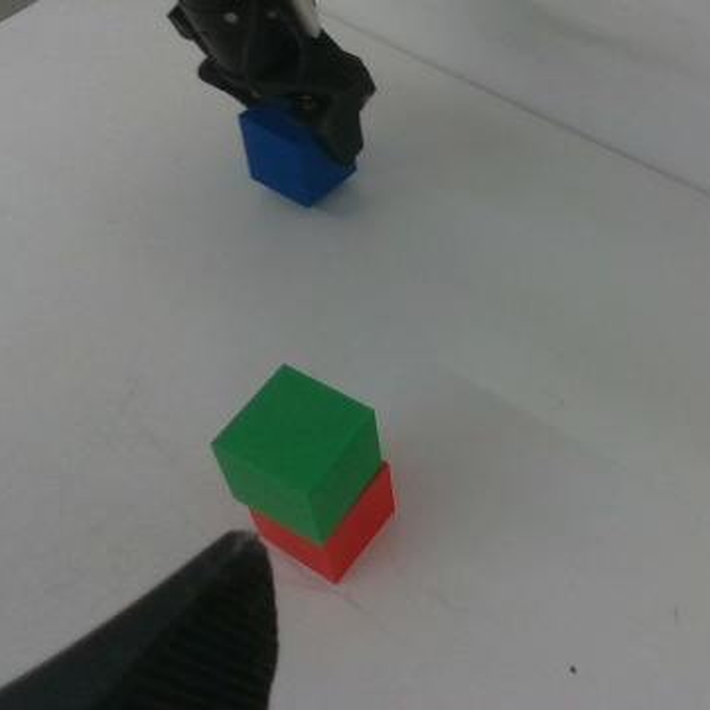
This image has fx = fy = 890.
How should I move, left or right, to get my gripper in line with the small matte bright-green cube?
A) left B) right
A)

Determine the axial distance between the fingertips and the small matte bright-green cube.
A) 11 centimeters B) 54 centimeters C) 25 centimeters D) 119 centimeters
C)

